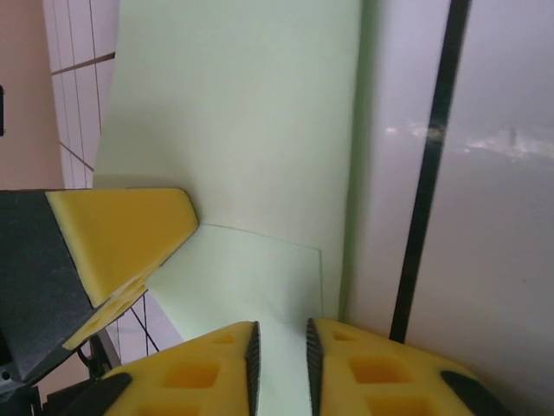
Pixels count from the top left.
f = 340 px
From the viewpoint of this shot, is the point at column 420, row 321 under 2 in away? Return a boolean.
False

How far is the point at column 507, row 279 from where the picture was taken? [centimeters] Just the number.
6.0

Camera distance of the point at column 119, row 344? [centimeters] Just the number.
36.8

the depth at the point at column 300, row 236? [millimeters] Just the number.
102

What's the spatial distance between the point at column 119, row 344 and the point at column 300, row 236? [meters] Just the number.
0.348

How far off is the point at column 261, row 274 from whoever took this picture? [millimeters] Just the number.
121

